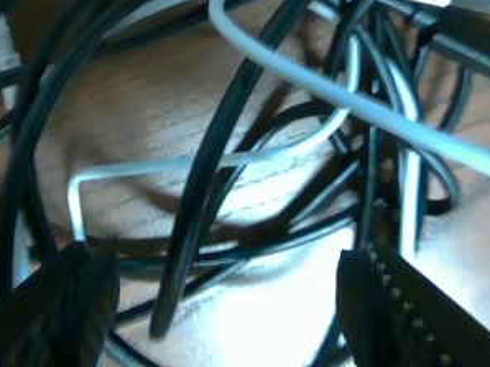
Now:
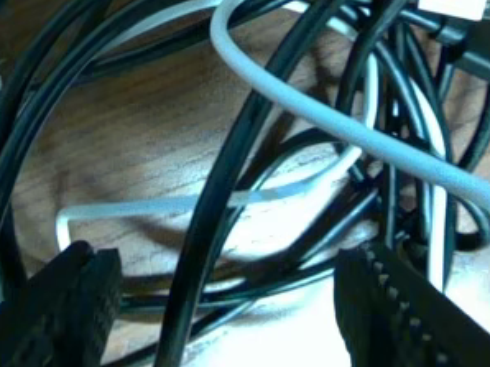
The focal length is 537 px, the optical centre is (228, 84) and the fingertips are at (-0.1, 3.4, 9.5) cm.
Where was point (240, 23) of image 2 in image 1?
[235, 7]
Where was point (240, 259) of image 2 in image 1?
[234, 224]
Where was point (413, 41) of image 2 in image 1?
[390, 26]
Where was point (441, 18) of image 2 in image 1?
[414, 5]
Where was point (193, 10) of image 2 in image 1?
out of view
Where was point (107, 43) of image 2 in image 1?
[116, 25]
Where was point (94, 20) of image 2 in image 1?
[104, 5]
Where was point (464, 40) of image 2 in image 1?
[434, 24]
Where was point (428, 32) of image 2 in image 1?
[404, 18]
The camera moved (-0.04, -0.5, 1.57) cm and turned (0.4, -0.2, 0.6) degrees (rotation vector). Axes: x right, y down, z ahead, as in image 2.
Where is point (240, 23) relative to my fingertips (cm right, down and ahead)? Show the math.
Match in image 1: (235, 7)
Lens distortion: small
With the camera's turn undone = (235, 7) rotated by (-0.4, 0.2, -0.6) degrees = (236, 11)
Disparity in y = 11 - 23 = -12 px
Pixels from centre = 11 - 84 = -73 px
Depth = (focal length · move down - pixels from centre · move ahead) / disparity = (537 · (-0.5) - (-73) · 1.57) / (-12) = (-268.5 - (-114.61)) / (-12) = -153.89 / (-12) = 12.8 cm
Right of the camera = (x - centre x) · depth / focal length = (240 - 228) · 12.8 / 537 = 0.3 cm
Down from the camera = (y - centre y) · depth / focal length = (23 - 84) · 12.8 / 537 = -1.5 cm
From the fingertips = (right, down, depth) - fingertips = (0.3, -1.5, 12.8) - (-0.1, 3.4, 9.5) = (0.4, -4.9, 3.3) cm
Would closing now pinch that exact spot? no
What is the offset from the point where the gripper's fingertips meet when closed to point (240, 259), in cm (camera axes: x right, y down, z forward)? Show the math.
Match in image 1: (234, 224)
Lens distortion: small
With the camera's turn undone = (234, 224) rotated by (-0.4, 0.2, -0.6) degrees = (237, 228)
Disparity in y = 228 - 259 = -31 px
Pixels from centre = 228 - 84 = 144 px
Depth = (focal length · move down - pixels from centre · move ahead) / disparity = (537 · (-0.5) - 144 · 1.57) / (-31) = (-268.5 - 226.08) / (-31) = -494.58 / (-31) = 16.0 cm
Right of the camera = (x - centre x) · depth / focal length = (240 - 228) · 16.0 / 537 = 0.4 cm
Down from the camera = (y - centre y) · depth / focal length = (259 - 84) · 16.0 / 537 = 5.2 cm
From the fingertips = (right, down, depth) - fingertips = (0.4, 5.2, 16.0) - (-0.1, 3.4, 9.5) = (0.5, 1.8, 6.5) cm
Would closing now pinch that exact spot? no
